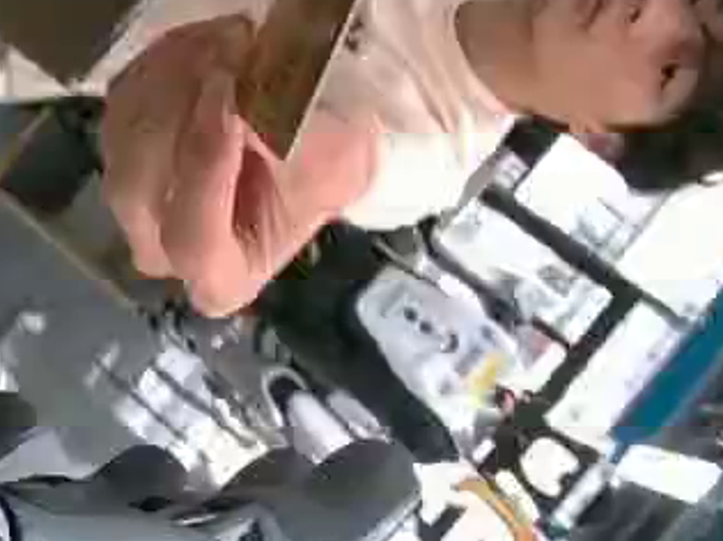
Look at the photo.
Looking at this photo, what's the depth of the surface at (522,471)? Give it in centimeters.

223.4 centimeters

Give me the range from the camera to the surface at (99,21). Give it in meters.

0.348 meters

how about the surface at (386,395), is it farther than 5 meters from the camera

no

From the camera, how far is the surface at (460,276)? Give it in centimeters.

241.4 centimeters

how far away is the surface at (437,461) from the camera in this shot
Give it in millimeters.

2191 millimeters

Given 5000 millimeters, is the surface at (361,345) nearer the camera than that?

yes

